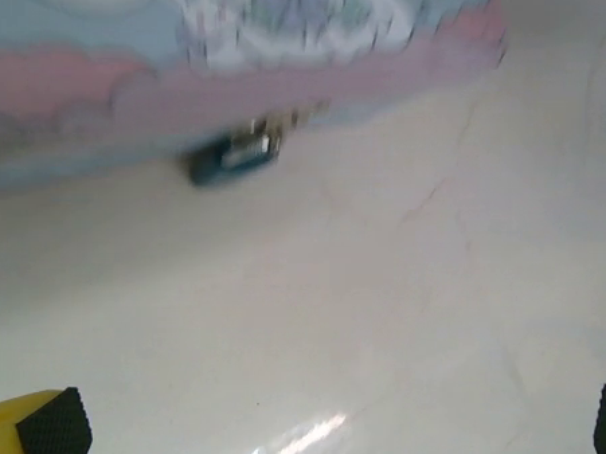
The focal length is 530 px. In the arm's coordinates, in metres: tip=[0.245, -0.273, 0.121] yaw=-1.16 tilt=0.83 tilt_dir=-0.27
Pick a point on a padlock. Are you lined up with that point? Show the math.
Padlock: at (235, 153)
Where the gripper would land if it went straight down: (164, 364)
Gap right in the picture ~ 0.010 m
Gap up in the picture ~ 0.068 m
Picture right, in the arm's axes = (cos(yaw), sin(yaw)) = (cos(-1.16), sin(-1.16)) = (0.399, -0.917)
Picture up, in the arm's axes = (-sin(yaw), cos(yaw)) = (0.917, 0.399)
Move = gap right * picture right + gap up * picture up = 0.010 * (0.399, -0.917) + 0.068 * (0.917, 0.399) = (0.066, 0.018) m
New position = tip + move = (0.245, -0.273) + (0.066, 0.018) = (0.311, -0.255) m
Length of the move = sqrt(0.066**2 + 0.018**2) = 0.068 m
Lined up (within 0.02 m)? 0.068 >= 0.02, so no
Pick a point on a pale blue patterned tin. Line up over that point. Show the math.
Pale blue patterned tin: at (208, 32)
Where the gripper would land if it went straight down: (164, 364)
Gap right in the picture ~ -0.014 m (measured parallel to the ground, though from here the point appears right of the landing spot)
Gap up in the picture ~ 0.083 m
Picture right, in the arm's axes = (cos(yaw), sin(yaw)) = (cos(-1.16), sin(-1.16)) = (0.399, -0.917)
Picture up, in the arm's axes = (-sin(yaw), cos(yaw)) = (0.917, 0.399)
Move = gap right * picture right + gap up * picture up = -0.014 * (0.399, -0.917) + 0.083 * (0.917, 0.399) = (0.071, 0.046) m
New position = tip + move = (0.245, -0.273) + (0.071, 0.046) = (0.316, -0.227) m
Length of the move = sqrt(0.071**2 + 0.046**2) = 0.085 m
Already lined up (within 0.02 m)? 0.085 >= 0.02, so no
